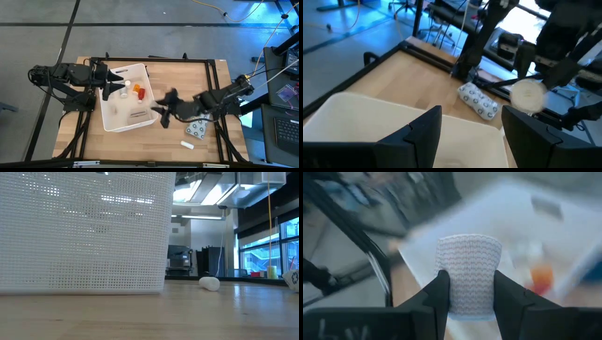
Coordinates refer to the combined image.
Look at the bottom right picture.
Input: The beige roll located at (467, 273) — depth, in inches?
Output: roughly 3.8 in
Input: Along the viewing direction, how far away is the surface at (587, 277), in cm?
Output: roughly 40.4 cm
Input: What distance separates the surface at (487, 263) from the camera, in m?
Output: roughly 0.098 m
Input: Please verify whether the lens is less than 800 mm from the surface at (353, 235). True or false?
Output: true
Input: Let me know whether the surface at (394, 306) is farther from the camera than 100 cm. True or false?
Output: false
